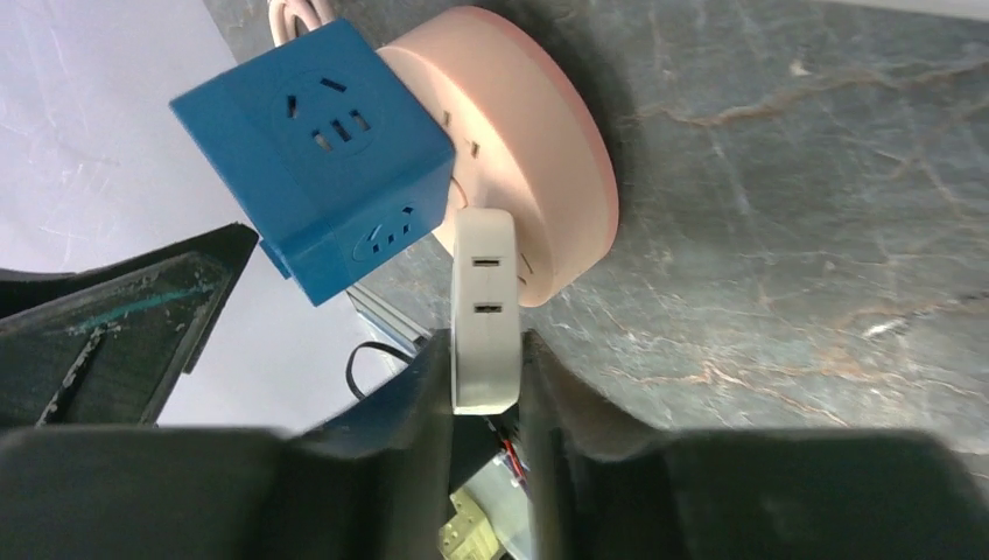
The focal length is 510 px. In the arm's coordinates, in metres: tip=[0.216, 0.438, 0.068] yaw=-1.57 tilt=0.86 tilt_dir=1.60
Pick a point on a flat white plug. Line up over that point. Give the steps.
Flat white plug: pixel (484, 306)
Going straight down, the gripper lands at: (534, 303)
Offset right in the picture ≈ 0.004 m
Offset up in the picture ≈ 0.024 m
Picture right, in the arm's axes = (cos(yaw), sin(yaw)) = (cos(-1.57), sin(-1.57)) = (0.001, -1.000)
Picture up, in the arm's axes = (-sin(yaw), cos(yaw)) = (1.000, 0.001)
Move = offset right · picture right + offset up · picture up = 0.004 · (0.001, -1.000) + 0.024 · (1.000, 0.001) = (0.024, -0.004) m
Goal = tip + move = (0.216, 0.438) + (0.024, -0.004) = (0.240, 0.434) m
Distance to move = √(0.024² + (-0.004)²) = 0.024 m
Already lined up (within 0.02 m)? 0.024 ≥ 0.02, so no
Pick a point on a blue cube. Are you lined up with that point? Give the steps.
Blue cube: pixel (320, 153)
Going straight down, the gripper lands at: (534, 303)
Offset right in the picture ≈ -0.054 m
Offset up in the picture ≈ 0.042 m
Picture right, in the arm's axes = (cos(yaw), sin(yaw)) = (cos(-1.57), sin(-1.57)) = (0.001, -1.000)
Picture up, in the arm's axes = (-sin(yaw), cos(yaw)) = (1.000, 0.001)
Move = offset right · picture right + offset up · picture up = -0.054 · (0.001, -1.000) + 0.042 · (1.000, 0.001) = (0.042, 0.054) m
Goal = tip + move = (0.216, 0.438) + (0.042, 0.054) = (0.258, 0.492) m
Distance to move = √(0.042² + 0.054²) = 0.068 m
Lined up (within 0.02 m)? 0.068 ≥ 0.02, so no
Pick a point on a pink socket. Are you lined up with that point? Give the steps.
Pink socket: pixel (525, 153)
Going straight down, the gripper lands at: (534, 303)
Offset right in the picture ≈ -0.013 m
Offset up in the picture ≈ 0.047 m
Picture right, in the arm's axes = (cos(yaw), sin(yaw)) = (cos(-1.57), sin(-1.57)) = (0.001, -1.000)
Picture up, in the arm's axes = (-sin(yaw), cos(yaw)) = (1.000, 0.001)
Move = offset right · picture right + offset up · picture up = -0.013 · (0.001, -1.000) + 0.047 · (1.000, 0.001) = (0.047, 0.013) m
Goal = tip + move = (0.216, 0.438) + (0.047, 0.013) = (0.263, 0.451) m
Distance to move = √(0.047² + 0.013²) = 0.049 m
Lined up (within 0.02 m)? 0.049 ≥ 0.02, so no
